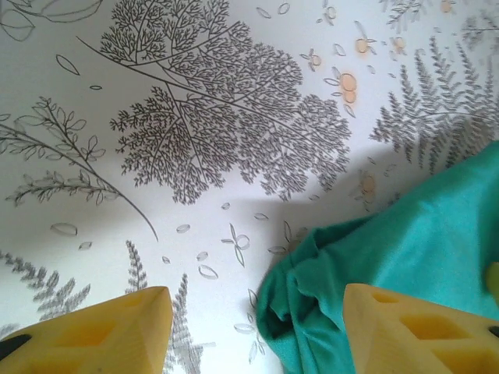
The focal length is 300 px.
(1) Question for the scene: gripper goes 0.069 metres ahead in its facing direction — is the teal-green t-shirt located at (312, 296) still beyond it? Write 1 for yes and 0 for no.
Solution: 0
